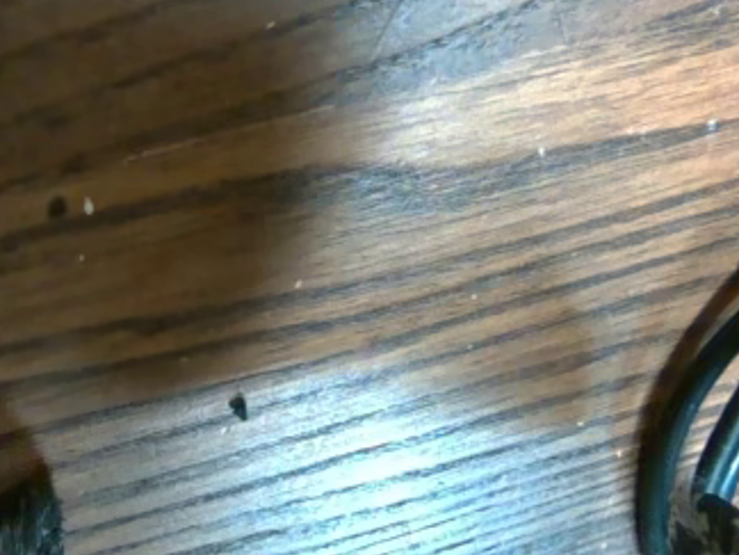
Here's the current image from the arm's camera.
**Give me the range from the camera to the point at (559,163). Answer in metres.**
0.093 metres.

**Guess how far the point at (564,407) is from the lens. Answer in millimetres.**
107 millimetres.

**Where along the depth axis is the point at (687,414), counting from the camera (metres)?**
0.110 metres.

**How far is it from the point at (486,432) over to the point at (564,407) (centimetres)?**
1.2 centimetres.

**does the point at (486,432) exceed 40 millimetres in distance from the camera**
Yep.

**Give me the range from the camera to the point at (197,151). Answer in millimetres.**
84 millimetres.

